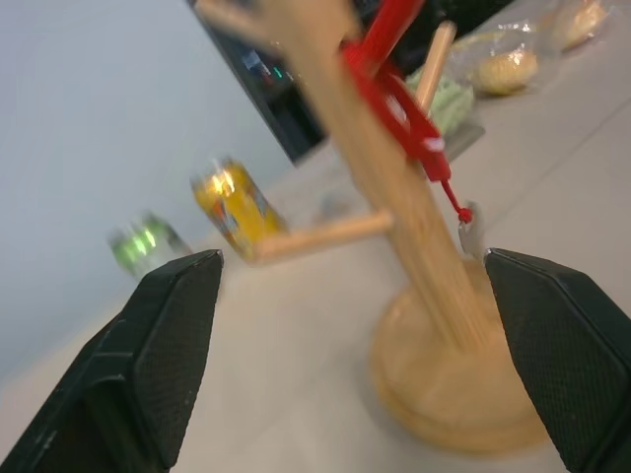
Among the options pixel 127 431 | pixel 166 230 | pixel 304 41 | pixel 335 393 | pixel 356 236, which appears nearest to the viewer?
pixel 127 431

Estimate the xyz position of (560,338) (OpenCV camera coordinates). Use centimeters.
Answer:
(4.5, 1.8, 7.0)

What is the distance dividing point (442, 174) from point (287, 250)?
7.3 cm

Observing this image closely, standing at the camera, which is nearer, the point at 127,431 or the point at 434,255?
the point at 127,431

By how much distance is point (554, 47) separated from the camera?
1.428 ft

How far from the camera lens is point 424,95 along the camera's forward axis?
178 mm

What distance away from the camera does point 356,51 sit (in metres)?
0.132

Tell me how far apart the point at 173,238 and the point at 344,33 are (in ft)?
0.964

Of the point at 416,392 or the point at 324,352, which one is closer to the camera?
the point at 416,392

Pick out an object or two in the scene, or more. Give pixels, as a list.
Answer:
- cord (395,93)

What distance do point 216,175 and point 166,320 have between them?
1.096ft

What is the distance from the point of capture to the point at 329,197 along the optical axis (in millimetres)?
467

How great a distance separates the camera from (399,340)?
0.240 meters

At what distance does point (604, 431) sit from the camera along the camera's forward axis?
0.060 metres

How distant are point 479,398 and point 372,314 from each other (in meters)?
0.108

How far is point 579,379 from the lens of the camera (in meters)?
0.066

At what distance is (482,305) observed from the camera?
215 millimetres

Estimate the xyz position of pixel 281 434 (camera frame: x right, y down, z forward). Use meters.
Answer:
(-0.022, 0.125, 0.246)
